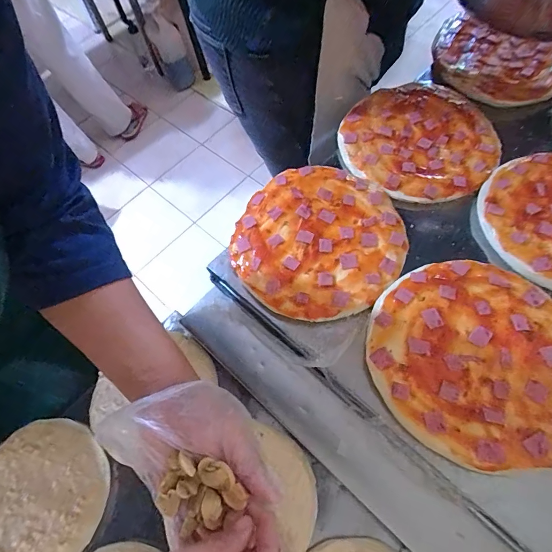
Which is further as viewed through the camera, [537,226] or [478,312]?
[537,226]

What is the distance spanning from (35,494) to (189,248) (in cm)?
116.0

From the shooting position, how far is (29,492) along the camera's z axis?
0.404m

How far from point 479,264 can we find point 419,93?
0.294m

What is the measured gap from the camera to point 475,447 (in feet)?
1.023

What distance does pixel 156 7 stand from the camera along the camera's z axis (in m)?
1.601

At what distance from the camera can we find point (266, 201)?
46.3cm

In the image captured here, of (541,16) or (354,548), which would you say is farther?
(541,16)

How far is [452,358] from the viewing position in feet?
1.163

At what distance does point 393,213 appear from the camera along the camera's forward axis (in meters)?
0.452

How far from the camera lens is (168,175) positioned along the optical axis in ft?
5.236

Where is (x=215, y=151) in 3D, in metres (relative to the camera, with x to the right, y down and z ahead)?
(-0.277, -0.567, 1.698)

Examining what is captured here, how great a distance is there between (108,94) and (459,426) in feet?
6.122

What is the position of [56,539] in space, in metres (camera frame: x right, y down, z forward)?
(-0.223, 0.268, 0.378)

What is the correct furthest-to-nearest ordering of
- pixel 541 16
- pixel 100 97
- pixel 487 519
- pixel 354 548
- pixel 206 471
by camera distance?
pixel 100 97
pixel 541 16
pixel 354 548
pixel 487 519
pixel 206 471

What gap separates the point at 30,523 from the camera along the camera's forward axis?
0.390 m

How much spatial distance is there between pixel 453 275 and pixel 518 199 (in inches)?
5.79

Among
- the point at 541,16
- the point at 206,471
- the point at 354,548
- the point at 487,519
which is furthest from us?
the point at 541,16

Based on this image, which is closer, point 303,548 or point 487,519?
point 487,519

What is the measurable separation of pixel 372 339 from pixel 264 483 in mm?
167

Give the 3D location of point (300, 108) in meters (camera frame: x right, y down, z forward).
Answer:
(0.038, -0.255, 0.569)

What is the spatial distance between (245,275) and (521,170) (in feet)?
1.227

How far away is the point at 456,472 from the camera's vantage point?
32.1 centimetres
